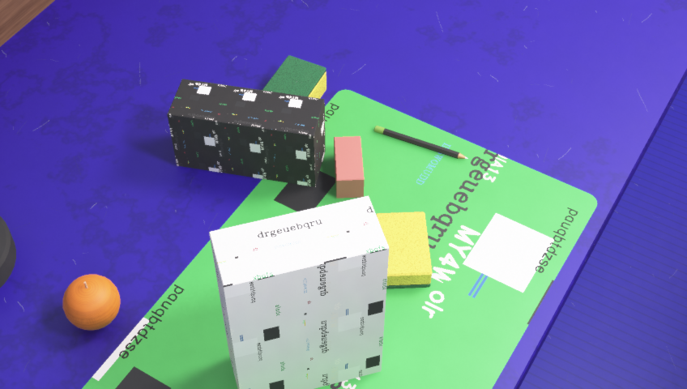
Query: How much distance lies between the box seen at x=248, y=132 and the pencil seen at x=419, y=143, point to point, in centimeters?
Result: I'd say 22.9 centimeters.
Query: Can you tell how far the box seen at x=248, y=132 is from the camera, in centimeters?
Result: Roughly 119.8 centimeters.
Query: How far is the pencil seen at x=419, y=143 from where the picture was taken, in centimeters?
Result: Estimated at 129.0 centimeters.
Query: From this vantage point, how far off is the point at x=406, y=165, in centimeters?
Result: Approximately 127.6 centimeters.
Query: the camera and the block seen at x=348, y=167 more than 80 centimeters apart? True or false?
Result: true
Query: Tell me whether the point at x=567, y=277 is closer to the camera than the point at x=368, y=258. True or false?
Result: false
